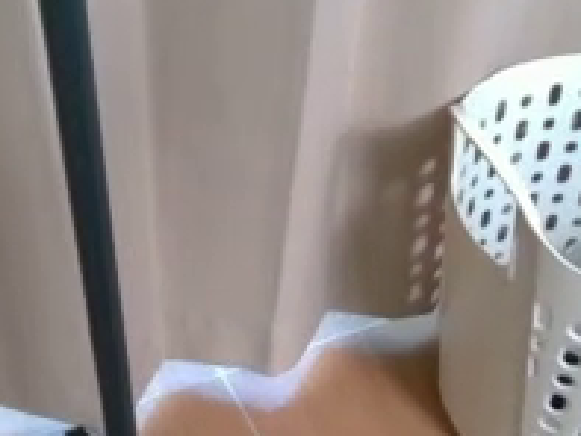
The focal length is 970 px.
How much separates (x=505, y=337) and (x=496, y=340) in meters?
0.016

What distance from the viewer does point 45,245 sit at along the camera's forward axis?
2.633 ft

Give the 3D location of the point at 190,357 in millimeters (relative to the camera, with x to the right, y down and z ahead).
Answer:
(-111, 154, 1044)

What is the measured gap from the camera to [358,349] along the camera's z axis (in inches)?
44.10

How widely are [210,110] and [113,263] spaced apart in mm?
300

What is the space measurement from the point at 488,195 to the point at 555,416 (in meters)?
0.205

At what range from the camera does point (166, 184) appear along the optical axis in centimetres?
90.4

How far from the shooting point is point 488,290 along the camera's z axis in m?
0.835

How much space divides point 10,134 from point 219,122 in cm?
19.2

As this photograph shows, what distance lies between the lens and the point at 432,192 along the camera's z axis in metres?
1.002

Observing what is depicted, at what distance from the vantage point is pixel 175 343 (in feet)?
3.401

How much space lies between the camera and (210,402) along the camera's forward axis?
1050 mm

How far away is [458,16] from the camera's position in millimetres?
871

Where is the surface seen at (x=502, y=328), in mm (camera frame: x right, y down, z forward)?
(182, 97, 837)

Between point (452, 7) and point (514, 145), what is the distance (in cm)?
21.7

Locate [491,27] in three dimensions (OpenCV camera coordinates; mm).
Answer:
(180, -170, 911)

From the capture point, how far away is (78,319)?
2.809 feet
